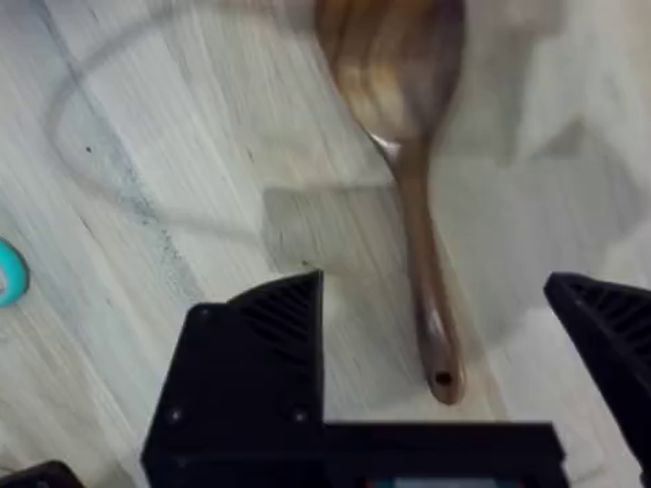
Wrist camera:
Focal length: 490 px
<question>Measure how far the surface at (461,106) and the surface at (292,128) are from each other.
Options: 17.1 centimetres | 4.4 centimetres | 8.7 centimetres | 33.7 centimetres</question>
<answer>8.7 centimetres</answer>
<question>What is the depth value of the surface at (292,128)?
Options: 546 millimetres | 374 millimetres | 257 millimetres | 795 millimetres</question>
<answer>257 millimetres</answer>
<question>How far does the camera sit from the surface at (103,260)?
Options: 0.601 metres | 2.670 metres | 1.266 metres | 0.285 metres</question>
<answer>0.285 metres</answer>
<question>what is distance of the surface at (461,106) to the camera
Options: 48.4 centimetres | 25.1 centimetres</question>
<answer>25.1 centimetres</answer>
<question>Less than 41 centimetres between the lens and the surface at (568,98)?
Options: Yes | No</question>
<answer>Yes</answer>
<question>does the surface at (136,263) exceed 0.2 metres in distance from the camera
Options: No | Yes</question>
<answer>Yes</answer>
